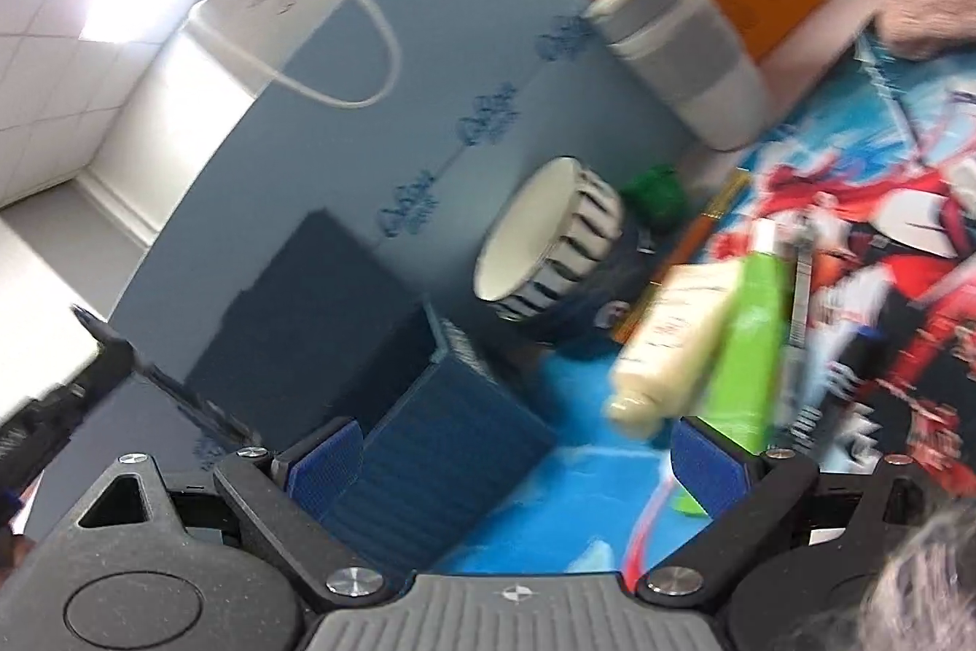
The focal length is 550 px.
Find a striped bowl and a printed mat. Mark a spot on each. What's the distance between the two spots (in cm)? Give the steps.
Striped bowl: at (549, 240), depth ≈ 32.3 cm
Printed mat: at (971, 248), depth ≈ 17.6 cm
Gap across the image ≈ 18.1 cm
Depth gap = 32.3 − 17.6 = 14.7 cm
Total distance = √(gap across the image² + depth gap²) = √(18.1² + 14.7²) = 23.3 cm
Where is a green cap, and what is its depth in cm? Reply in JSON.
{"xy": [654, 193], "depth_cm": 35.6}
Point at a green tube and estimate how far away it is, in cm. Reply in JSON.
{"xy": [753, 342], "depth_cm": 23.5}
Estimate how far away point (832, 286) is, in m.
0.234
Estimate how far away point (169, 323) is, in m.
0.358
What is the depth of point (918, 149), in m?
0.231
